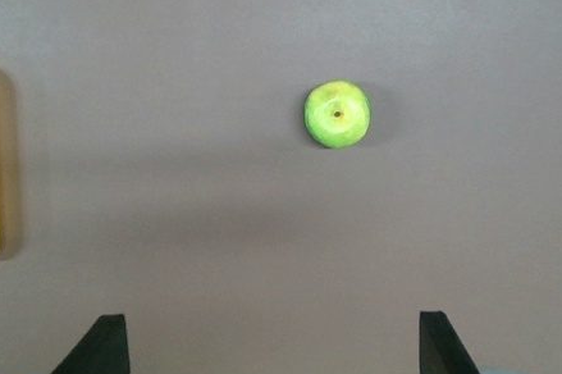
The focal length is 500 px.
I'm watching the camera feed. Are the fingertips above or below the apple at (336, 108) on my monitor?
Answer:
below
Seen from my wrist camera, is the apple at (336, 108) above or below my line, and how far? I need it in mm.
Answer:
up: 50 mm
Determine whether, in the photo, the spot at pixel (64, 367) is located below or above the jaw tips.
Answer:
below
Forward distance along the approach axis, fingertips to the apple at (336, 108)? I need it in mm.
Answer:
around 420 mm
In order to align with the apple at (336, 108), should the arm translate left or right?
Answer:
right
